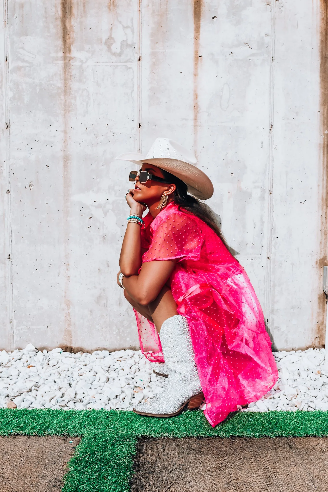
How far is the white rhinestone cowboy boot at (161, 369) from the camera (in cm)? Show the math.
Endpoints: (153, 370), (168, 370)
Actual size ≈ 11.1 cm
Apparent size = 168 − 153 = 15 px
Focal length ≈ 390 px
Depth = focal length × actual size / apparent size = 390 × 11.1 / 15 = 288.6 cm
